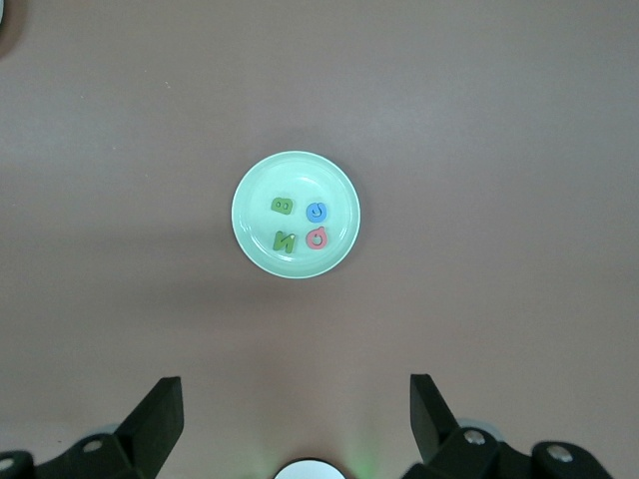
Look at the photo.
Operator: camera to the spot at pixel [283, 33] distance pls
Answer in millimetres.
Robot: 568 mm.
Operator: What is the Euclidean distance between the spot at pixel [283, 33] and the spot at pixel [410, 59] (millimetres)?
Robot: 194 mm.
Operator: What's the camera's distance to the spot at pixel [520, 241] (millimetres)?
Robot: 622 mm.
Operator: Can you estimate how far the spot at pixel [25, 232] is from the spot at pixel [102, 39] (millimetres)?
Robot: 334 mm.
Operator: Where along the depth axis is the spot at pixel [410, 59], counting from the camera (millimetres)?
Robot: 573 mm.
